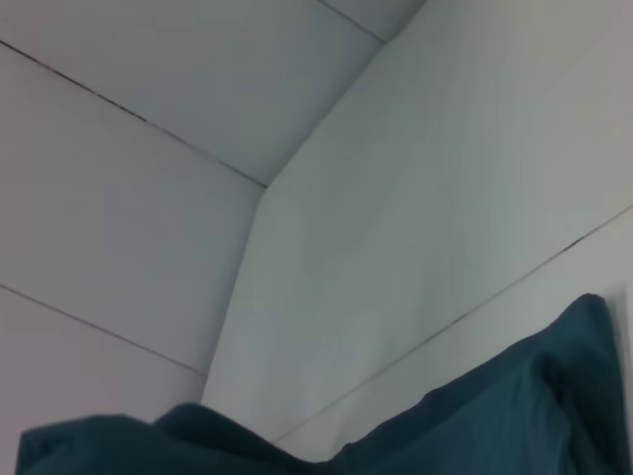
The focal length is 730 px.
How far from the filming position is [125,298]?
1.113 m

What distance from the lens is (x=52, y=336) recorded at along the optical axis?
1035 millimetres

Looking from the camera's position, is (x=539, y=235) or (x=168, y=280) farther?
(x=168, y=280)

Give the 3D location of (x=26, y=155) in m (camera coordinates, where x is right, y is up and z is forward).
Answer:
(-0.436, 0.123, 1.112)

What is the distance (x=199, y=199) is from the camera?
1249 mm

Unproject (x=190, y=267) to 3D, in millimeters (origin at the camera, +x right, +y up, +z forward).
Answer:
(-205, -48, 1193)

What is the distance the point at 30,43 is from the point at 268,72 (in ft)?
1.183

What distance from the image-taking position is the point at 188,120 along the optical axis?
121.9 centimetres

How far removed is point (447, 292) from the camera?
0.569m

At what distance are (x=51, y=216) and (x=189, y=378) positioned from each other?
319mm

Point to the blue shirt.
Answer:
[470, 446]

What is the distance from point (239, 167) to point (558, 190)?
0.858 m

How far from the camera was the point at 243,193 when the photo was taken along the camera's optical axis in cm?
130.4

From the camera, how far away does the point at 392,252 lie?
70.1cm

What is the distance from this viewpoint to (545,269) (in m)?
0.468

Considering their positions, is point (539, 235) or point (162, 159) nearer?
point (539, 235)

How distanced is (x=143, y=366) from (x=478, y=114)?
25.73 inches

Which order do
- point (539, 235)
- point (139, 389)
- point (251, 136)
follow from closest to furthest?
point (539, 235), point (139, 389), point (251, 136)
